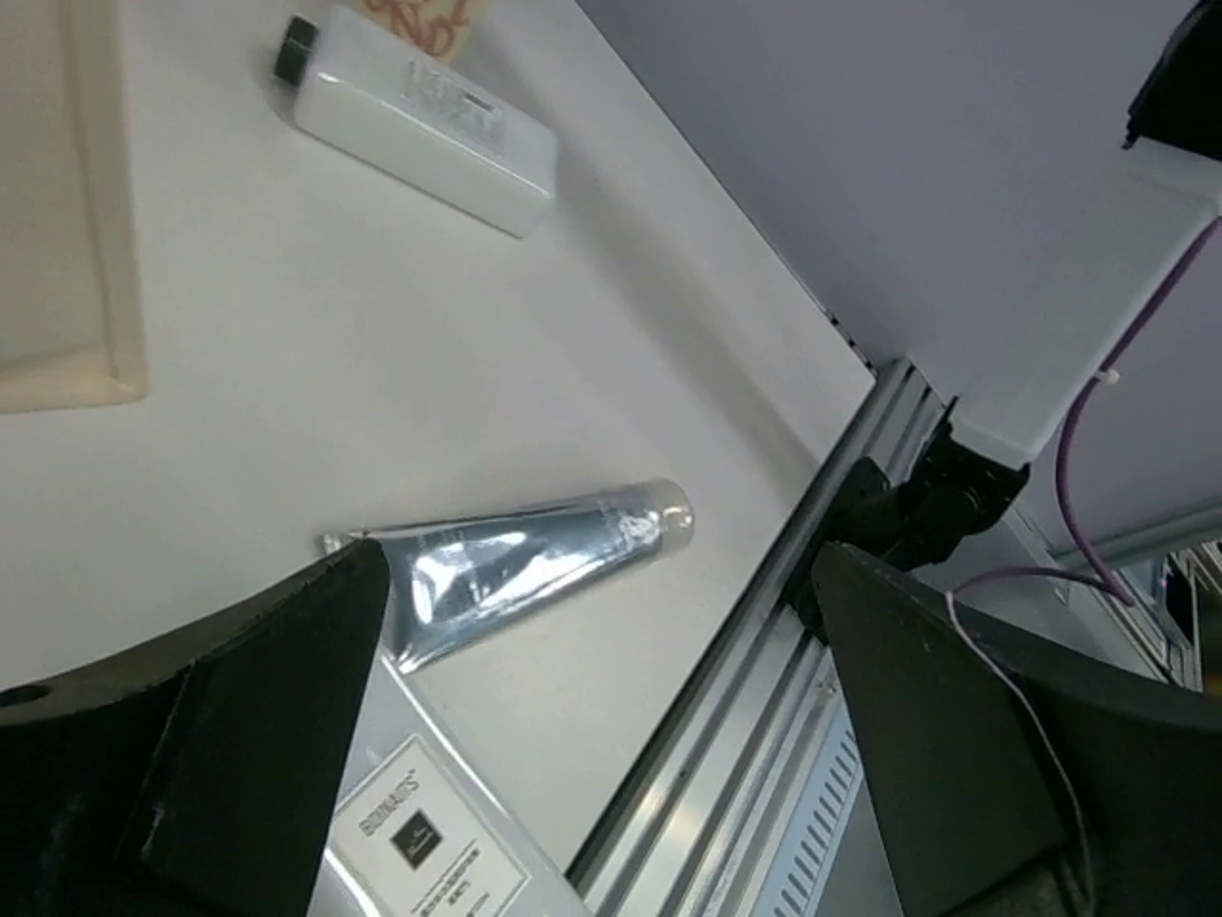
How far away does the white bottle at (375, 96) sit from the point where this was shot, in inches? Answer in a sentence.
The estimated depth of the white bottle at (375, 96) from the camera is 16.8in.
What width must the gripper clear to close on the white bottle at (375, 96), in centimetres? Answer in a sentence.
The true width of the white bottle at (375, 96) is 7.9cm.
